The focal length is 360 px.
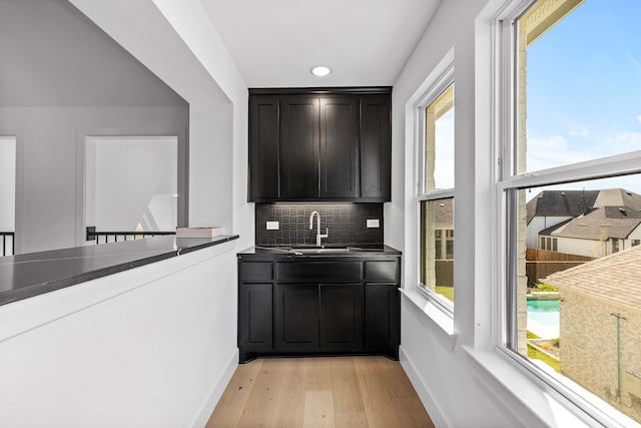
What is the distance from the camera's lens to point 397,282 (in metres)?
3.27

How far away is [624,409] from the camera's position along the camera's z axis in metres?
1.02

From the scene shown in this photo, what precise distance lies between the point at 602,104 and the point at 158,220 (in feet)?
21.4

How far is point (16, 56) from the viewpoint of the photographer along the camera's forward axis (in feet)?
11.2

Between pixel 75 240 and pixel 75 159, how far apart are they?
81cm

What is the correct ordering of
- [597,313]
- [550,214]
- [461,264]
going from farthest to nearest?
[461,264] → [550,214] → [597,313]

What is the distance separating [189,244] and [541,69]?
188 centimetres

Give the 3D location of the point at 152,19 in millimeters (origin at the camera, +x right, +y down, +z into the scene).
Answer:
(-760, -880, 1651)

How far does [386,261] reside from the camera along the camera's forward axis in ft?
10.7

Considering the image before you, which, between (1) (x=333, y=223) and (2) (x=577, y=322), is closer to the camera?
(2) (x=577, y=322)

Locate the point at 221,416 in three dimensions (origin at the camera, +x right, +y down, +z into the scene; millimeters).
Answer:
(-634, 1299, 2342)

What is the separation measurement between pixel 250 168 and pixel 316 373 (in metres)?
1.96

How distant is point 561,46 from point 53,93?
427 centimetres

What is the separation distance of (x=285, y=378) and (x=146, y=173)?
5.02 m

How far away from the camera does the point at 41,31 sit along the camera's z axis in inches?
119

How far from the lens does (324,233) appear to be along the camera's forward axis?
3947mm

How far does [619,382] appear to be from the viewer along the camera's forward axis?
1.04 m

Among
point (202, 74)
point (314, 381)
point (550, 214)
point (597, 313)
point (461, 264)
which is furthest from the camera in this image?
point (314, 381)

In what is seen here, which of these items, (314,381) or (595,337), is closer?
(595,337)

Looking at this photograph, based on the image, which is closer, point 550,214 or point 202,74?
point 550,214

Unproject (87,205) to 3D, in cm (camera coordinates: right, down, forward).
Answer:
(-237, -8, 370)

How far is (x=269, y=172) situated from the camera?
11.8 ft

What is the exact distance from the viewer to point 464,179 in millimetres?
1883
